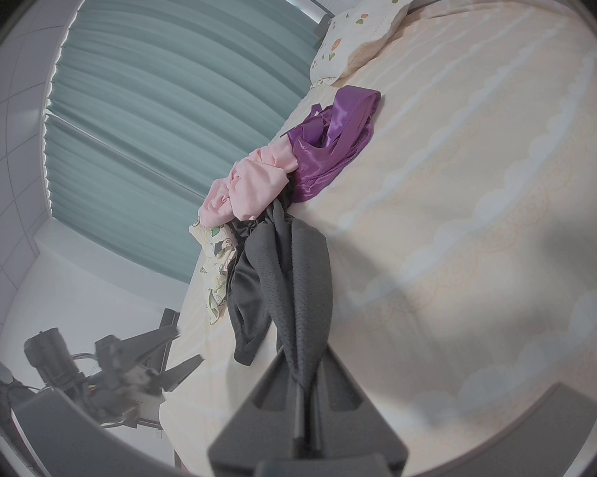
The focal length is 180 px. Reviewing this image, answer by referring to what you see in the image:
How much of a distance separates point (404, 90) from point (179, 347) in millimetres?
1081

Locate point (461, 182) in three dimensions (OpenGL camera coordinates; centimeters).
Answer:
(10.6, 3.8, -9.2)

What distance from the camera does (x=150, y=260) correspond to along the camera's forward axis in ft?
7.063

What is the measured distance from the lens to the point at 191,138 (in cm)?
126.0

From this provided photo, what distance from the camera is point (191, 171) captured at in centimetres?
145.8

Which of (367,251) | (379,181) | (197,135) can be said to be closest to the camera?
(367,251)

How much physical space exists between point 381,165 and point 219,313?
1.221ft

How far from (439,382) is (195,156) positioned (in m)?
1.796

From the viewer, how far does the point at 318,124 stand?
23.2cm

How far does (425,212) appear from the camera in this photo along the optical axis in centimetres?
10.7

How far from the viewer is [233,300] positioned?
9.68 inches

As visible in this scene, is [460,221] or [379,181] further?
[379,181]

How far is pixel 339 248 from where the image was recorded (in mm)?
162

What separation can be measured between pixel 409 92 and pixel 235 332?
383 millimetres

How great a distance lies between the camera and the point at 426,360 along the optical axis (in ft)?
0.226

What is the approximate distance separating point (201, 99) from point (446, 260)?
5.460 feet

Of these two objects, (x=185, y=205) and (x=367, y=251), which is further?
(x=185, y=205)

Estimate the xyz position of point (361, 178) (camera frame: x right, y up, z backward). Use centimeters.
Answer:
(6.6, 6.2, -17.9)

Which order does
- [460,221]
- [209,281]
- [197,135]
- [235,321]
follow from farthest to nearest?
[197,135] → [209,281] → [235,321] → [460,221]

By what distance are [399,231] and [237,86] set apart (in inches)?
60.57

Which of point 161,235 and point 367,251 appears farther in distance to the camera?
point 161,235

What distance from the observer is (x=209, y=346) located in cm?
32.9

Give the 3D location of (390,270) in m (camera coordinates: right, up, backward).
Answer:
(0.061, -0.021, -0.112)
